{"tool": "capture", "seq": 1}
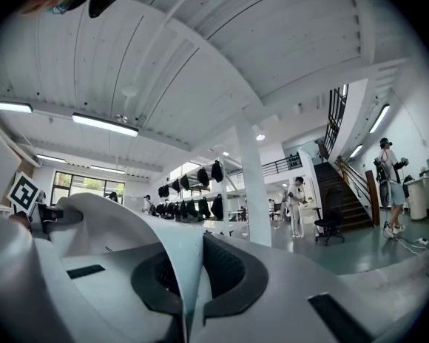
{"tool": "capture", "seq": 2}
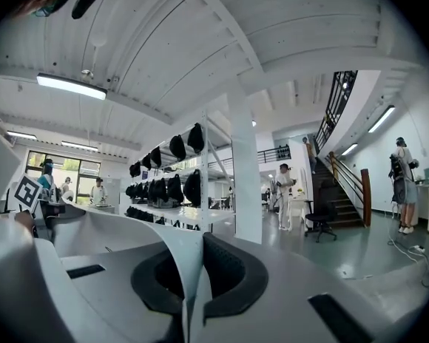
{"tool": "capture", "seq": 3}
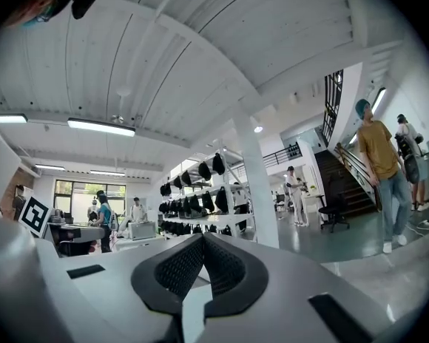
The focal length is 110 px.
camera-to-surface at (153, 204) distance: 4.5 m
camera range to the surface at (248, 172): 1.6 m
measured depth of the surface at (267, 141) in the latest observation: 6.9 m
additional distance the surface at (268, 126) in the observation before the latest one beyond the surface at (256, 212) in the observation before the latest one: 5.0 m
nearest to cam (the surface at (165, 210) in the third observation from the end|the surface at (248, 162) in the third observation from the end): the surface at (248, 162) in the third observation from the end
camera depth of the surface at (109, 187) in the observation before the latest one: 3.2 m
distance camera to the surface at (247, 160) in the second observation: 1.2 m
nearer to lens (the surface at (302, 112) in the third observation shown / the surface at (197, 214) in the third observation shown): the surface at (197, 214) in the third observation shown
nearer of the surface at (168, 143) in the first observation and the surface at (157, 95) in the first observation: the surface at (157, 95) in the first observation
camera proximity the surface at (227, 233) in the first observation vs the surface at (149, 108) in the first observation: the surface at (227, 233) in the first observation
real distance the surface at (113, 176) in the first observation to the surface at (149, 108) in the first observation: 4.2 m
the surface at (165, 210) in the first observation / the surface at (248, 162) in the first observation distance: 1.8 m
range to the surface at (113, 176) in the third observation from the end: 3.9 m
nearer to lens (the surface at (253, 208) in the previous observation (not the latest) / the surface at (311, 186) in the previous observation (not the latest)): the surface at (253, 208) in the previous observation (not the latest)
